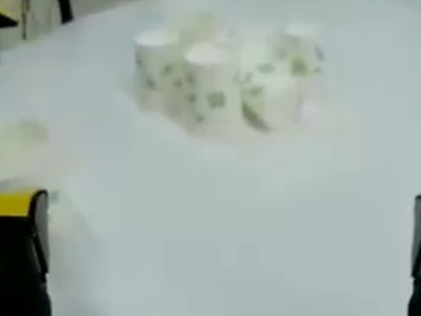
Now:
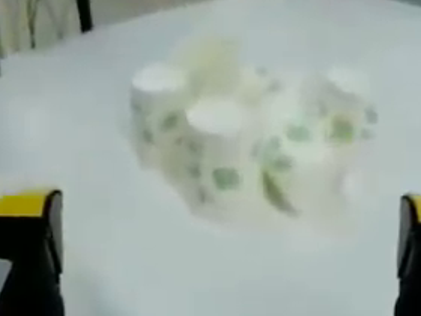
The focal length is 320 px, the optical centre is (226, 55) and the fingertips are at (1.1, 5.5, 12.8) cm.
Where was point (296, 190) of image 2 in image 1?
[268, 110]
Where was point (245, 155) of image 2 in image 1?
[229, 83]
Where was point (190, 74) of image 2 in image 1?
[181, 34]
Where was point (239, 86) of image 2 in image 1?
[217, 44]
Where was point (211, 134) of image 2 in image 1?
[205, 65]
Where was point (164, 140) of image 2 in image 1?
[165, 83]
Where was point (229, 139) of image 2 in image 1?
[218, 69]
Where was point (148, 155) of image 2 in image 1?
[149, 100]
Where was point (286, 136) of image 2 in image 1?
[257, 70]
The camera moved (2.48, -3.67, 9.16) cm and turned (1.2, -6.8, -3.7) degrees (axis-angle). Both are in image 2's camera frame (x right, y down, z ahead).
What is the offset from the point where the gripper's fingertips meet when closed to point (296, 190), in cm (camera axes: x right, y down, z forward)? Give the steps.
Same point in image 1: (268, 110)
Lens distortion: too large to triangulate
Estimated depth ≈ 22.7 cm
Right of the camera ≈ 5.4 cm
Down from the camera ≈ 10.4 cm
Offset = (right, down, depth) − fingertips = (5.4, 10.4, 22.7) − (1.1, 5.5, 12.8) = (4.3, 4.9, 9.9) cm
Between the fingers? no
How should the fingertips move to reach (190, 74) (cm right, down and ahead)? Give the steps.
Same point in image 1: (181, 34)
Lens distortion: small
Corrected for the turn = (181, 34) rotated by (-1.2, 6.8, 3.7) degrees = (220, 39)
Disparity in y = 39 − 74 = -35 px
Pixels from centre = 39 − 55 = -16 px
Depth = (focal length × move down − pixels from centre × move ahead) / disparity = (320 × (-3.67) − (-16) × 9.16) / (-35) = (-1174.4 − (-146.56)) / (-35) = -1027.84 / (-35) = 29.4 cm
Right of the camera = (x − centre x) × depth / focal length = (190 − 226) × 29.4 / 320 = -3.3 cm
Down from the camera = (y − centre y) × depth / focal length = (74 − 55) × 29.4 / 320 = 1.7 cm
Offset = (right, down, depth) − fingertips = (-3.3, 1.7, 29.4) − (1.1, 5.5, 12.8) = (-4.4, -3.8, 16.6) cm
Between the fingers? no
